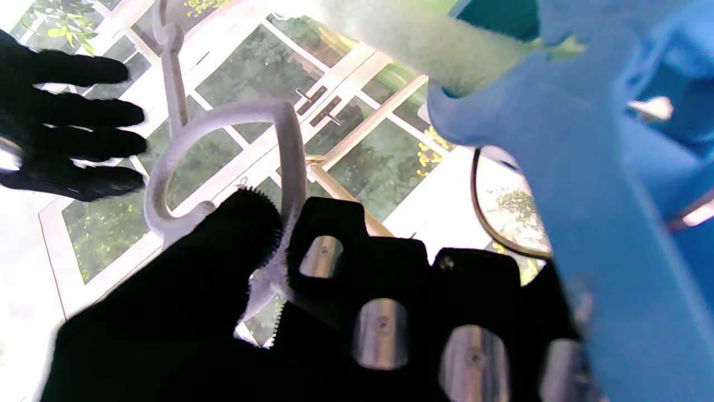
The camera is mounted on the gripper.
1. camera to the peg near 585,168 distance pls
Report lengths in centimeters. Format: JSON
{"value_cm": 6.5}
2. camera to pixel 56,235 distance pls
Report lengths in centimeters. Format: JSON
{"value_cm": 58.6}
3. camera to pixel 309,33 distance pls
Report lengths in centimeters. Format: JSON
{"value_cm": 62.5}
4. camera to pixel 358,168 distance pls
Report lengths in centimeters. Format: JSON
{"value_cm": 50.9}
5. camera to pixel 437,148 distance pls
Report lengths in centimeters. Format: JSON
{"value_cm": 49.7}
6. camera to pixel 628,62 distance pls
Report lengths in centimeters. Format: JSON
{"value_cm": 6.4}
